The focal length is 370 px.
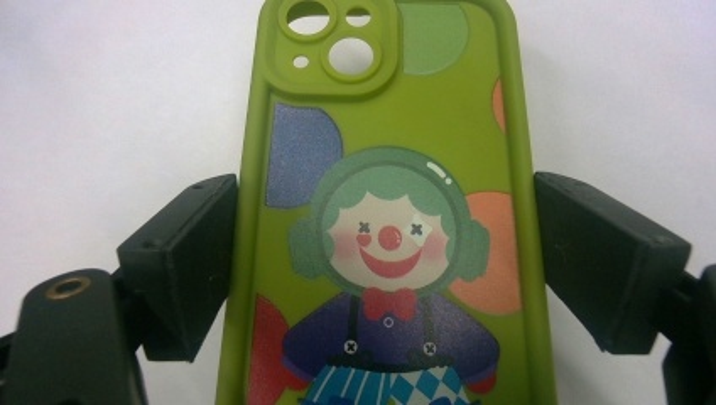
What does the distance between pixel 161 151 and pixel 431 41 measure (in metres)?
0.11

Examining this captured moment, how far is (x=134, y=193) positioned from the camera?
0.466 ft

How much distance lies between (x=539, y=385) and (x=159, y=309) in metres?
0.07

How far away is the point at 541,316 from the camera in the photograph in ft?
0.25

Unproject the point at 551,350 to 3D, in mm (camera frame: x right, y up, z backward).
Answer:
(40, -31, -75)

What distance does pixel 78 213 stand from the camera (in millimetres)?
142

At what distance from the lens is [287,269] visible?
79 millimetres

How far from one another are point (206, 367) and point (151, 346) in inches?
2.27

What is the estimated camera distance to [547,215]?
0.08 meters

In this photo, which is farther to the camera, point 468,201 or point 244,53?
point 244,53

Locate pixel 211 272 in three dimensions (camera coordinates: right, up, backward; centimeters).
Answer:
(-3.0, -1.4, -7.4)

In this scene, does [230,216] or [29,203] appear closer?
[230,216]

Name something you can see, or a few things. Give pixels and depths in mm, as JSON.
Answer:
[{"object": "case", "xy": [389, 108], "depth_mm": 90}]

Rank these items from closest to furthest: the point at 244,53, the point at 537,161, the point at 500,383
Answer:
1. the point at 500,383
2. the point at 537,161
3. the point at 244,53

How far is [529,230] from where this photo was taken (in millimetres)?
81

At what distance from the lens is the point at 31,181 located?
0.15m

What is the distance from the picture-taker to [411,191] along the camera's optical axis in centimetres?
8.4
